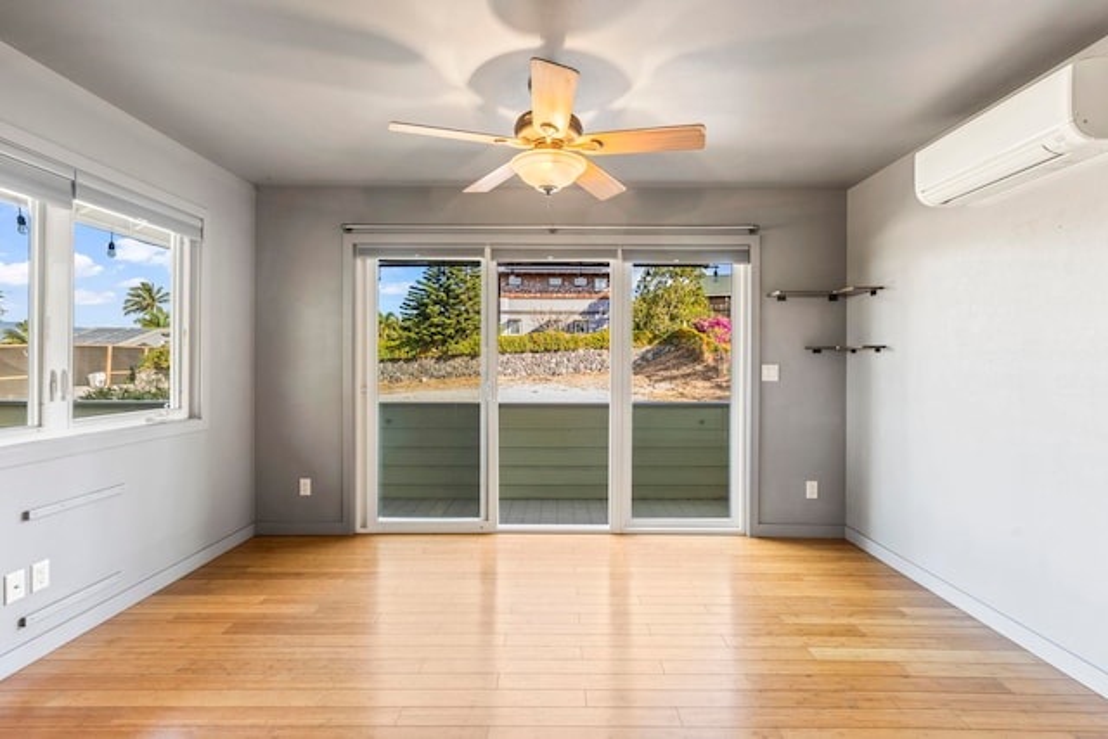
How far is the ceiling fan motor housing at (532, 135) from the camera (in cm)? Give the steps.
Edges: (514, 126), (582, 126)
Real span ≈ 26.4 cm
Span in the image = 582 − 514 = 68 px
Focal length ≈ 570 px
Depth = focal length × real span ÷ span in the image = 570 × 26.4 ÷ 68 = 221.3 cm
